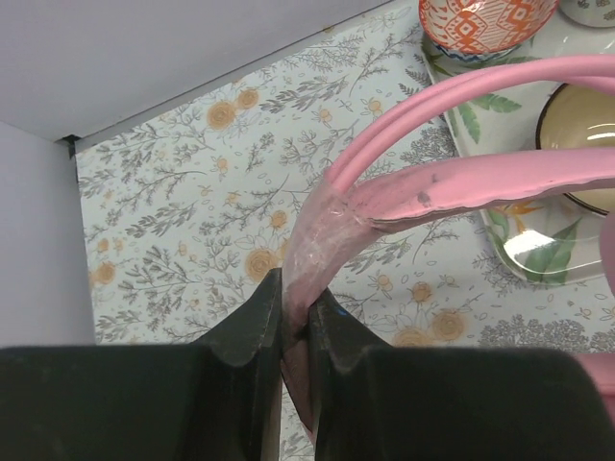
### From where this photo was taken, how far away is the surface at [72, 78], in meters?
0.461 m.

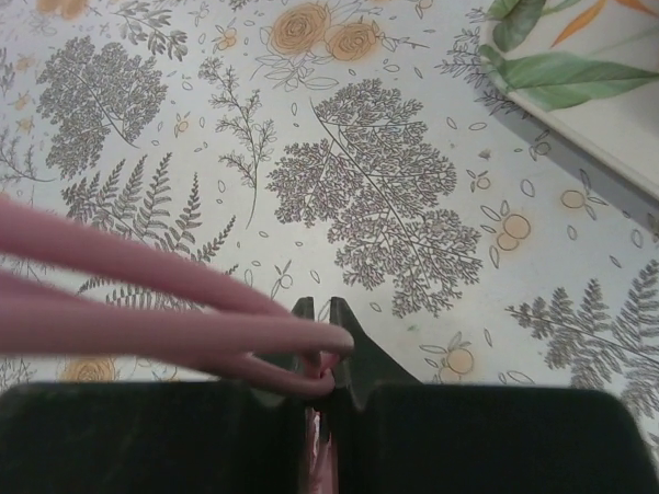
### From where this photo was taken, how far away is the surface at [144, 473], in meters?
0.029 m.

